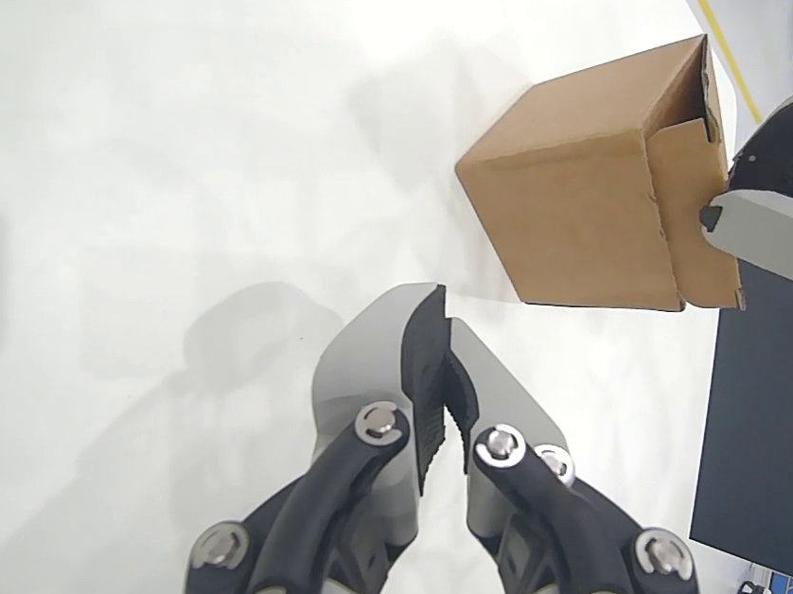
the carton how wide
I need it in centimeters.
9.5 centimetres.
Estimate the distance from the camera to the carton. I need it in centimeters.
16.8 centimetres.
